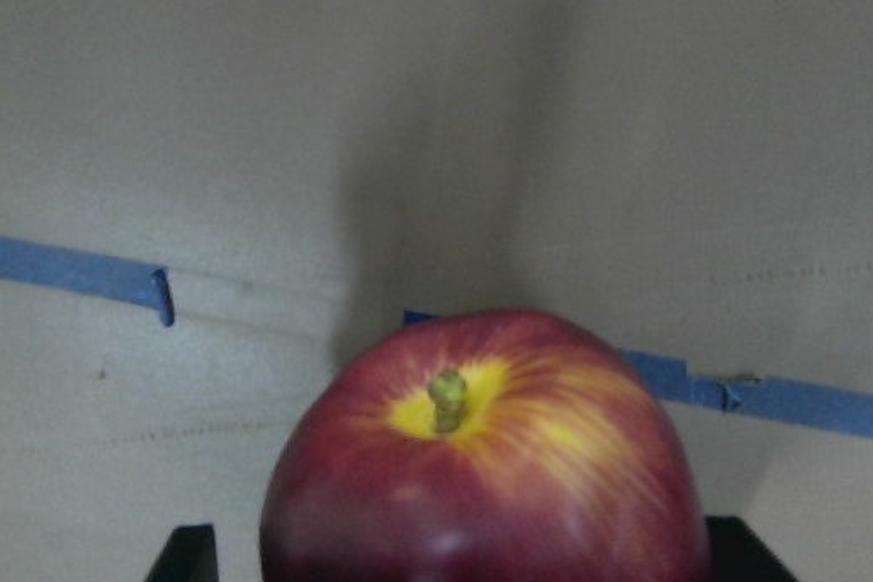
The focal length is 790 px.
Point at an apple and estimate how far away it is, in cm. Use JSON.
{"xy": [483, 492], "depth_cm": 11.4}
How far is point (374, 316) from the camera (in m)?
0.163
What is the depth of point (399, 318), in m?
0.163
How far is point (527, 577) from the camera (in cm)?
11.0
